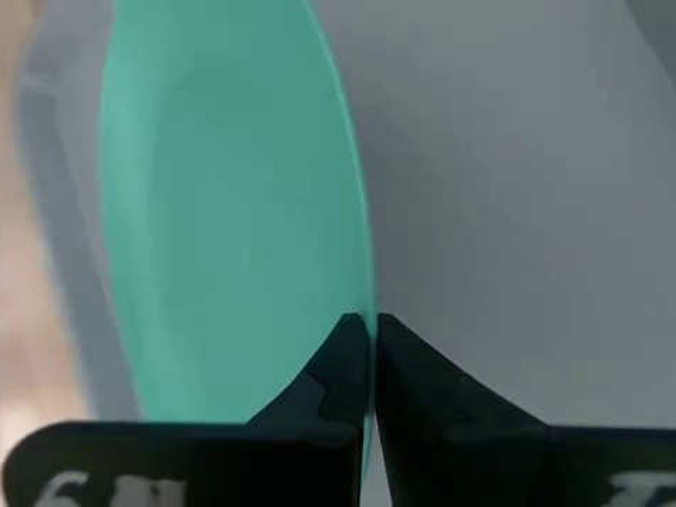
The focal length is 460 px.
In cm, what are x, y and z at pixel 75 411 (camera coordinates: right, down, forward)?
(-18.6, 11.2, 31.2)

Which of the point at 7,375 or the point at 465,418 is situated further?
the point at 7,375

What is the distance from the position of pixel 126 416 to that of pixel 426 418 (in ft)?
0.911

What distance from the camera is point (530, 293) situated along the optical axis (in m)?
0.213

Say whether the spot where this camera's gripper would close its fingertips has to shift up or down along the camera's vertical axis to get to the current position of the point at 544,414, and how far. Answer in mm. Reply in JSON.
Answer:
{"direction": "down", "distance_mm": 53}

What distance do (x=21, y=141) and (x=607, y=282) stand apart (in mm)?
372

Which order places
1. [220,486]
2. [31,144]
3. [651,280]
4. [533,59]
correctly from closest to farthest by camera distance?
1. [220,486]
2. [651,280]
3. [533,59]
4. [31,144]

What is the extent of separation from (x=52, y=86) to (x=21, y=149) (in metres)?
0.053

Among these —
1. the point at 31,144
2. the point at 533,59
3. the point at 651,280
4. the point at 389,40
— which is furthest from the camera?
the point at 31,144

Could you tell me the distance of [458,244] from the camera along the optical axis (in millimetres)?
225

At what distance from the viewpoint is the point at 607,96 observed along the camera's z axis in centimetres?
20.4

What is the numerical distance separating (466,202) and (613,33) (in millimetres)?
95

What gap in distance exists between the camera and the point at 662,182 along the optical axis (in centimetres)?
19.6

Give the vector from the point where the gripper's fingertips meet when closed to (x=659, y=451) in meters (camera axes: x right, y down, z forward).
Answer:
(0.019, -0.005, -0.074)

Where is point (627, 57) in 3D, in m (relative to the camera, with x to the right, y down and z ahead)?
(0.125, -0.085, 0.201)

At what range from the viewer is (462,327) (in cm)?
22.3

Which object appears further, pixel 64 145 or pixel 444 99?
pixel 64 145

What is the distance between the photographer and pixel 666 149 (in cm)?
19.6

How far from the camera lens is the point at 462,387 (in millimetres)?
70

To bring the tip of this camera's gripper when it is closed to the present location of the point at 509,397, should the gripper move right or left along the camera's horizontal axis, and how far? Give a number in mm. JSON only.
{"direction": "right", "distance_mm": 73}

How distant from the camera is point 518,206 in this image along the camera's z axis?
0.217 m

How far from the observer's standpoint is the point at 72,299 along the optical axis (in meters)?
0.294

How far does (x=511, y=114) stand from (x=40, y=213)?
0.302 meters

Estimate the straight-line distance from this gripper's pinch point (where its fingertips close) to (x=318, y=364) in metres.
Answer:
0.034

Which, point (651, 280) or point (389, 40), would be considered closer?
point (651, 280)

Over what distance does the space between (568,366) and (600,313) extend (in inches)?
1.09

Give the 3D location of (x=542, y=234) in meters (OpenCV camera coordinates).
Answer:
(0.094, -0.009, 0.213)
